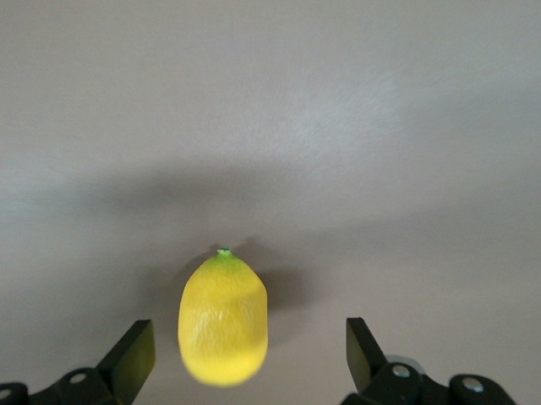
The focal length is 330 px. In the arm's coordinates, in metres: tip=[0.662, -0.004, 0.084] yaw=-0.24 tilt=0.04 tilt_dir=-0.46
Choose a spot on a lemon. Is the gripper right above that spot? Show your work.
Lemon: pixel (222, 314)
Going straight down, the gripper lands at: (252, 287)
Offset right in the image ≈ -0.018 m
Offset up in the image ≈ -0.012 m
Image right, in the arm's axes = (cos(yaw), sin(yaw)) = (cos(-0.24), sin(-0.24)) = (0.971, -0.238)
Image up, in the arm's axes = (-sin(yaw), cos(yaw)) = (0.238, 0.971)
Move = offset right × image right + offset up × image up = -0.018 × (0.971, -0.238) + (-0.012) × (0.238, 0.971) = (-0.020, -0.007) m
Target = tip + move = (0.662, -0.004) + (-0.020, -0.007) = (0.642, -0.011) m
Length of the move = √((-0.020)² + (-0.007)²) = 0.021 m
Lined up (within 0.02 m)? 0.021 ≥ 0.02, so no
